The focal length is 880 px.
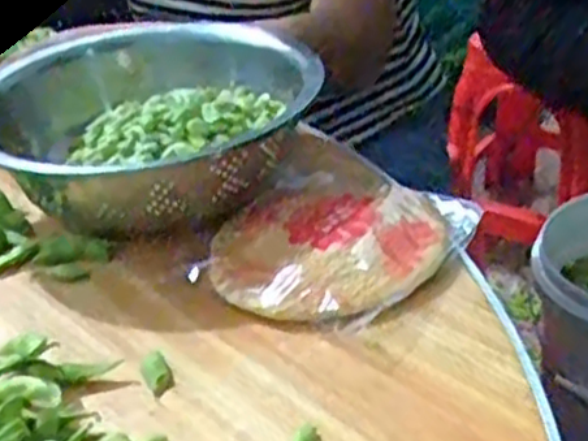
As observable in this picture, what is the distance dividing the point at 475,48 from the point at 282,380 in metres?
1.293

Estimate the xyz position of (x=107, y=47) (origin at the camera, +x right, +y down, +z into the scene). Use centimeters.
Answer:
(-14.0, -13.0, 68.0)

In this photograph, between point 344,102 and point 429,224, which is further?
point 344,102

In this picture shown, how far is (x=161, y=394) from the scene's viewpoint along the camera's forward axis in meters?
0.473

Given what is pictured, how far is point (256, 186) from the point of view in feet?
1.961

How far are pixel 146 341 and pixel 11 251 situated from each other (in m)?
0.139

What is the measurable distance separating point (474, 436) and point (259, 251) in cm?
18.7

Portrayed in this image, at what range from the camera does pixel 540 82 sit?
1586 millimetres

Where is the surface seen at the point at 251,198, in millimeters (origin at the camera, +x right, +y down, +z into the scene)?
(-28, -15, 595)

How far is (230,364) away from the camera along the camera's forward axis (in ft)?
1.602

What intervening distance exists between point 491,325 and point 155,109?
293 millimetres

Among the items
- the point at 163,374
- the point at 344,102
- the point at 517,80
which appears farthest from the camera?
the point at 517,80

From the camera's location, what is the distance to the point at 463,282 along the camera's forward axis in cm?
52.8

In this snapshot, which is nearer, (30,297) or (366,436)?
(366,436)

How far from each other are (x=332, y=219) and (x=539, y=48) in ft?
3.519

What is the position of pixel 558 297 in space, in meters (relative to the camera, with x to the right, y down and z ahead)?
(0.358, 0.104, 1.166)

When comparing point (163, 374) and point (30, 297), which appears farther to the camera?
point (30, 297)

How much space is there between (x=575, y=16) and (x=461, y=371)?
110.4cm

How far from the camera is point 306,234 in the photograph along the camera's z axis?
1.796 feet

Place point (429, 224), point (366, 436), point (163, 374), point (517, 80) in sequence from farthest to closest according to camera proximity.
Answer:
point (517, 80) → point (429, 224) → point (163, 374) → point (366, 436)

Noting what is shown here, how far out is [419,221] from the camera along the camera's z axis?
55.3cm

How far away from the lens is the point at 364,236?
534 millimetres

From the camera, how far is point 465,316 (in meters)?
0.502
